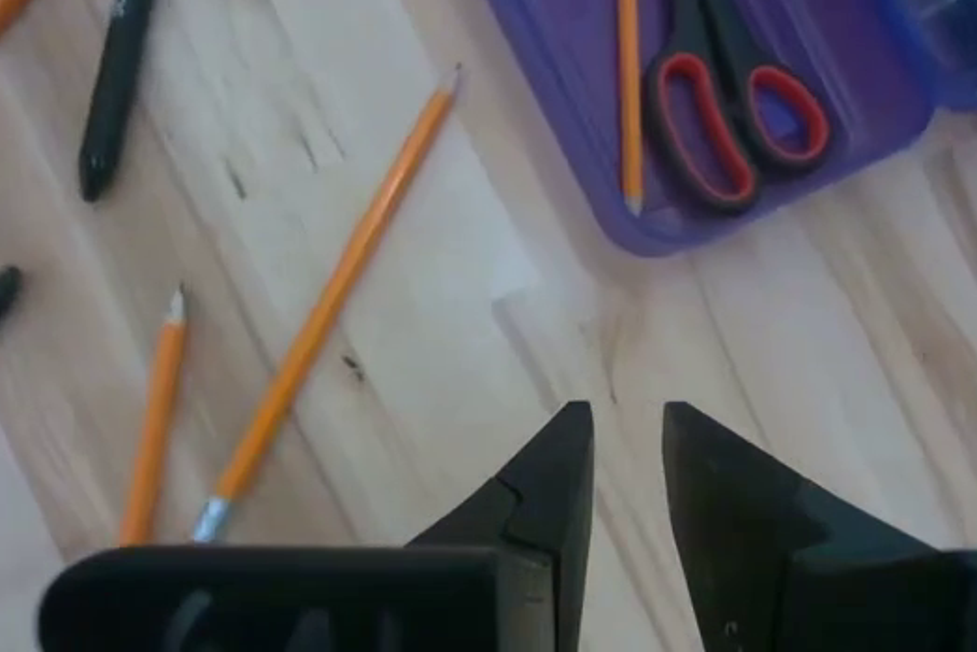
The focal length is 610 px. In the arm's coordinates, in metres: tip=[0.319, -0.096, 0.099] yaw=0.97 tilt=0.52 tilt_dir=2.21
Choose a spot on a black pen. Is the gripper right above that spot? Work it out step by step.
Black pen: at (113, 98)
Going straight down, the gripper lands at: (542, 413)
Gap right in the picture ~ -0.146 m
Gap up in the picture ~ 0.104 m
Picture right, in the arm's axes = (cos(yaw), sin(yaw)) = (cos(0.97), sin(0.97)) = (0.565, 0.825)
Picture up, in the arm's axes = (-sin(yaw), cos(yaw)) = (-0.825, 0.565)
Move = gap right * picture right + gap up * picture up = -0.146 * (0.565, 0.825) + 0.104 * (-0.825, 0.565) = (-0.168, -0.062) m
New position = tip + move = (0.319, -0.096) + (-0.168, -0.062) = (0.151, -0.158) m
Distance to move = sqrt((-0.168)**2 + (-0.062)**2) = 0.179 m
Lined up (within 0.02 m)? 0.179 >= 0.02, so no
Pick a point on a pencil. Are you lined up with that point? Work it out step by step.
Pencil: at (370, 228)
Going straight down, the gripper lands at: (542, 413)
Gap right in the picture ~ -0.062 m
Gap up in the picture ~ 0.064 m
Picture right, in the arm's axes = (cos(yaw), sin(yaw)) = (cos(0.97), sin(0.97)) = (0.565, 0.825)
Picture up, in the arm's axes = (-sin(yaw), cos(yaw)) = (-0.825, 0.565)
Move = gap right * picture right + gap up * picture up = -0.062 * (0.565, 0.825) + 0.064 * (-0.825, 0.565) = (-0.088, -0.015) m
New position = tip + move = (0.319, -0.096) + (-0.088, -0.015) = (0.231, -0.111) m
Distance to move = sqrt((-0.088)**2 + (-0.015)**2) = 0.089 m
Lined up (within 0.02 m)? 0.089 >= 0.02, so no
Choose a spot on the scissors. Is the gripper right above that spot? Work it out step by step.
Scissors: at (731, 71)
Going straight down, the gripper lands at: (542, 413)
Gap right in the picture ~ 0.073 m
Gap up in the picture ~ 0.134 m
Picture right, in the arm's axes = (cos(yaw), sin(yaw)) = (cos(0.97), sin(0.97)) = (0.565, 0.825)
Picture up, in the arm's axes = (-sin(yaw), cos(yaw)) = (-0.825, 0.565)
Move = gap right * picture right + gap up * picture up = 0.073 * (0.565, 0.825) + 0.134 * (-0.825, 0.565) = (-0.069, 0.136) m
New position = tip + move = (0.319, -0.096) + (-0.069, 0.136) = (0.250, 0.040) m
Distance to move = sqrt((-0.069)**2 + 0.136**2) = 0.153 m
Lined up (within 0.02 m)? 0.153 >= 0.02, so no
